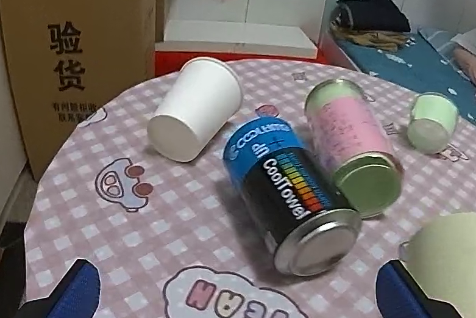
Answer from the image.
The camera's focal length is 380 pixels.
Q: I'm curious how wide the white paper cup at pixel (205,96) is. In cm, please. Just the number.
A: 5.7
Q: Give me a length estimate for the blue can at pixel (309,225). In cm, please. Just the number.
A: 12.3
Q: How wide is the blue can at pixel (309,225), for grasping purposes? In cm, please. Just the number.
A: 5.6
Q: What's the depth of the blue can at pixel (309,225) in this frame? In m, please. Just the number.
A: 0.216
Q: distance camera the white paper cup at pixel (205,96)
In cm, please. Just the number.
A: 33.5
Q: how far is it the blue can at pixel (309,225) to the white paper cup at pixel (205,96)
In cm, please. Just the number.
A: 16.9
